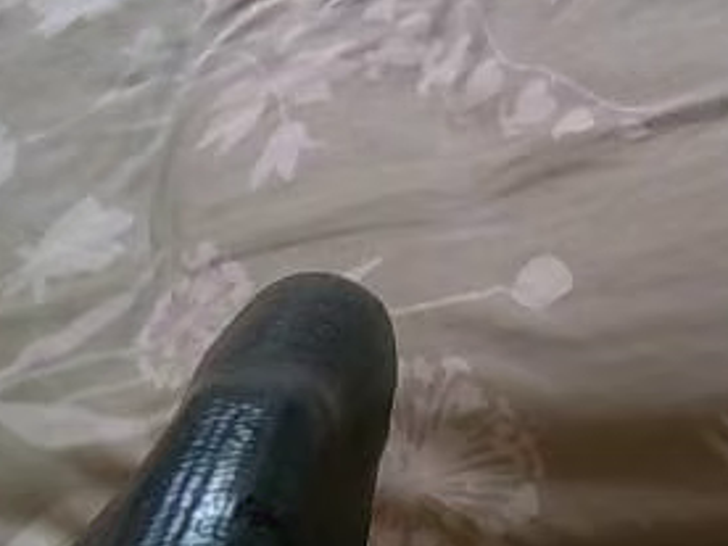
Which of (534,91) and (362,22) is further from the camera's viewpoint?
(362,22)

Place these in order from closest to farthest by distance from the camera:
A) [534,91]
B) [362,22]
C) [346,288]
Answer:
[346,288]
[534,91]
[362,22]

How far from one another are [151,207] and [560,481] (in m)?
0.220

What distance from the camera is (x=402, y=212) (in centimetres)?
40.1

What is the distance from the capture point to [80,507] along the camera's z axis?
426 millimetres

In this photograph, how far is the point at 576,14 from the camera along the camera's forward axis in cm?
40.3

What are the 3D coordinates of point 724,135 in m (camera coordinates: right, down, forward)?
(0.122, -0.047, 0.347)

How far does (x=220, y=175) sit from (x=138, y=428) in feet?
0.361

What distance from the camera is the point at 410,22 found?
44.6 cm

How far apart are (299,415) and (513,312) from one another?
289 millimetres

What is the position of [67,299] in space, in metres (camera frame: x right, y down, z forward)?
(-0.122, 0.011, 0.468)

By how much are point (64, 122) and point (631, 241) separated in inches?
11.53

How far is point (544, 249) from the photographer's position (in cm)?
36.3

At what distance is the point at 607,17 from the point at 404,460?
0.183 meters

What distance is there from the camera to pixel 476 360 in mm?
359

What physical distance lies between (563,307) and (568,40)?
11.3cm

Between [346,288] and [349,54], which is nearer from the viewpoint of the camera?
[346,288]

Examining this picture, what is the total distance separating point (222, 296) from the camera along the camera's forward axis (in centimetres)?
42.7

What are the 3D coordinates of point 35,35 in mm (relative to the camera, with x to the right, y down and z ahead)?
(-163, -120, 567)

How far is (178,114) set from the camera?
19.26 inches

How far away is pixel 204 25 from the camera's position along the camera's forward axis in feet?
1.672

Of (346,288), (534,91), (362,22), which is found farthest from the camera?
(362,22)
